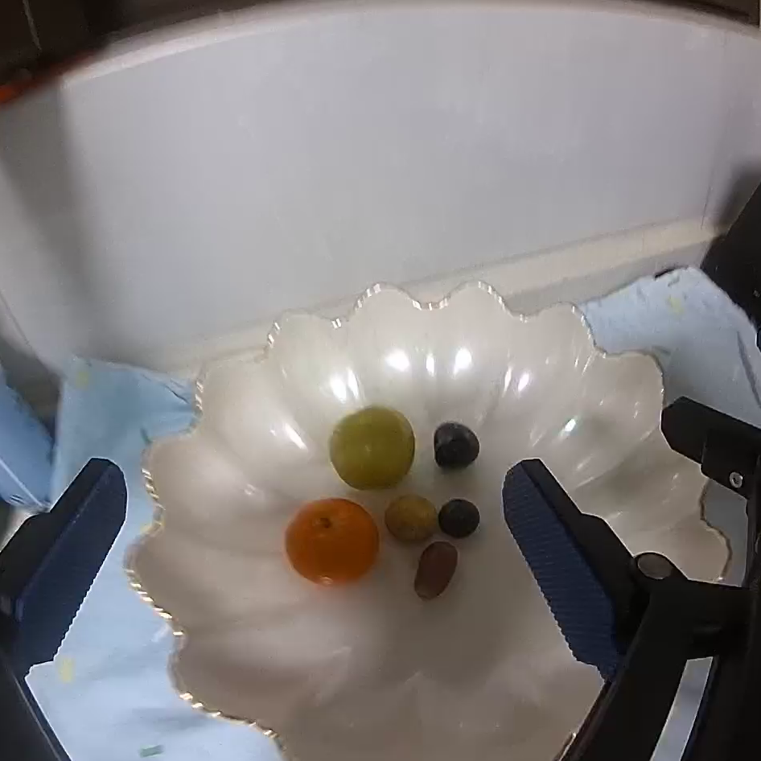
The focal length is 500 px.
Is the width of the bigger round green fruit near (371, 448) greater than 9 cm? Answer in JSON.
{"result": false}
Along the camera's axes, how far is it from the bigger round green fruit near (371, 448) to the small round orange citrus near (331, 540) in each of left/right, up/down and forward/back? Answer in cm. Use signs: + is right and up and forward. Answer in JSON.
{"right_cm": -2.2, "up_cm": -3.8, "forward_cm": -3.3}
